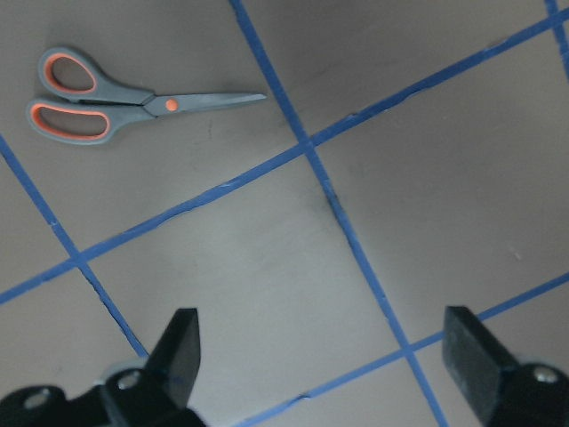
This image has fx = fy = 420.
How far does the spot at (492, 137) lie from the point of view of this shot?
0.37 meters
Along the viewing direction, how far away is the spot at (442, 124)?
0.37 meters
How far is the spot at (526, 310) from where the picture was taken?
0.42 meters
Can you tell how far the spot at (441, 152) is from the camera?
0.37 meters
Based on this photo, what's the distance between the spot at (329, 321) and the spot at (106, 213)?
0.23 meters
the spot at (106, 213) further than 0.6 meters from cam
No
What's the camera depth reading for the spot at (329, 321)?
0.41 meters
